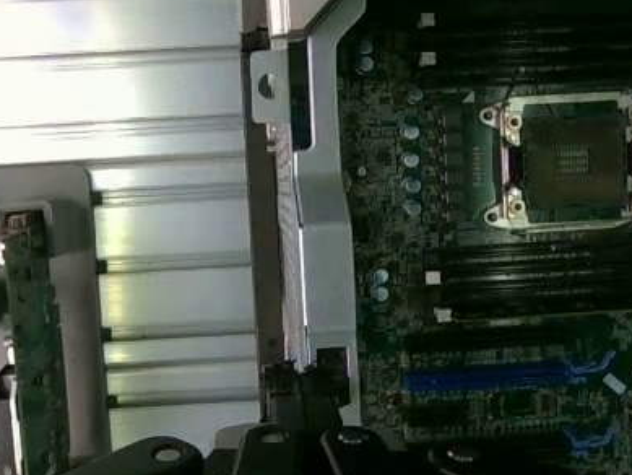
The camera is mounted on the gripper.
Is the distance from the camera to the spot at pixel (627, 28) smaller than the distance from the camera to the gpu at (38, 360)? No.
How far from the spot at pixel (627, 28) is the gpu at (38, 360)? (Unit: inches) 14.0in.
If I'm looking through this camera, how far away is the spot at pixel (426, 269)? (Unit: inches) 13.6in.
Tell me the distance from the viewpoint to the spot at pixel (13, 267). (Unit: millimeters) 280mm.
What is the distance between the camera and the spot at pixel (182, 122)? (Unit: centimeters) 35.7cm.
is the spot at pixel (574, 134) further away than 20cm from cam Yes.
